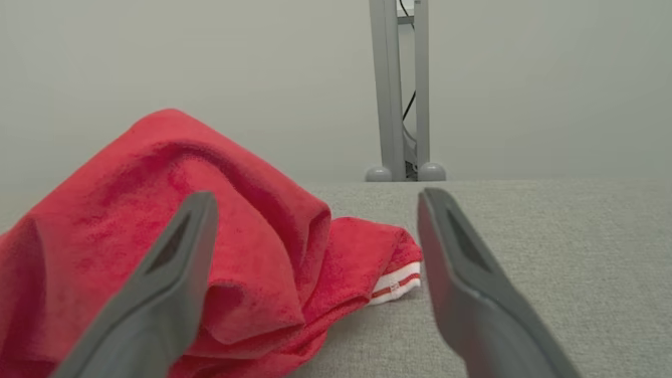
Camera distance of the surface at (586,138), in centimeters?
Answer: 67.5 cm.
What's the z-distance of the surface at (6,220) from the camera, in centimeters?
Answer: 42.5 cm.
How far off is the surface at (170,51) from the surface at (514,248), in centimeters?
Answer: 54.9 cm.
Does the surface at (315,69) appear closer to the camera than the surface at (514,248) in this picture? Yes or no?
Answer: No.
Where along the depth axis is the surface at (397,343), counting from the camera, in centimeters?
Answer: 25.6 cm.
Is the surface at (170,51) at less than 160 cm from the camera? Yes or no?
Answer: Yes.
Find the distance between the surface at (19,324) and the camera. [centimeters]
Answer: 18.1 cm.
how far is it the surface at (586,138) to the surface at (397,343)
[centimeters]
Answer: 53.8 cm.
